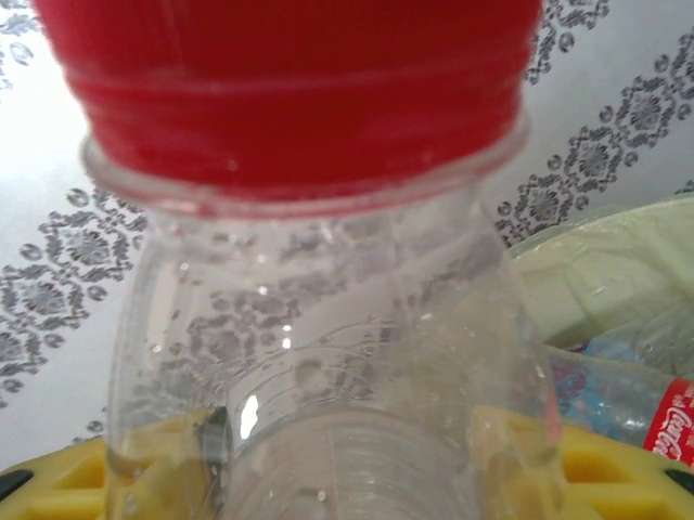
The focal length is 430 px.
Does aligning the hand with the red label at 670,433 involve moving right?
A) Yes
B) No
A

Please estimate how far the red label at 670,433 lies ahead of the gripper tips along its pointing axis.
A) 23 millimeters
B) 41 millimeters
A

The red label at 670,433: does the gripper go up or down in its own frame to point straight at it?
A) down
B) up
A

